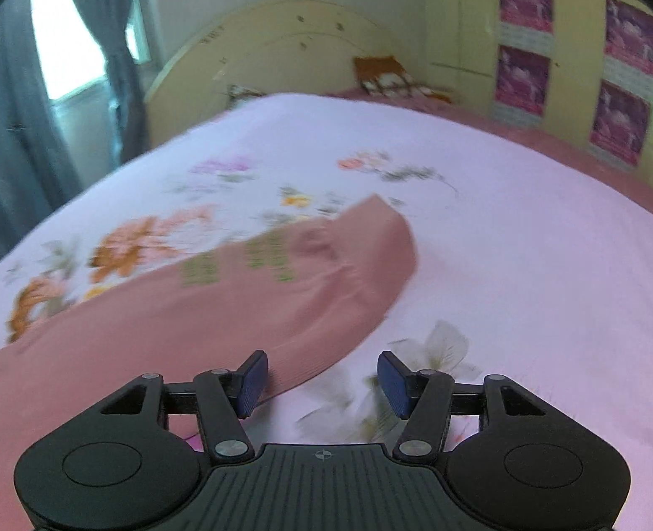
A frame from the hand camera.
(1) Which is further off, the spot at (446, 159) or the spot at (339, 203)?
Solution: The spot at (446, 159)
(2) Estimate the distance from the camera to the spot at (489, 90).
Solution: 178.4 centimeters
(3) in the picture how much farther away the spot at (404, 59) is than the spot at (177, 85)
Solution: 74.0 centimeters
(4) Is it the spot at (365, 230) or the spot at (272, 40) that's farther from the camera?
Solution: The spot at (272, 40)
(5) what's the real distance the spot at (446, 159) to the spot at (365, 230)
Solution: 20.0 centimeters
(6) Tell me how far it is between the spot at (339, 203) and the spot at (404, 59).
Solution: 209.8 centimeters
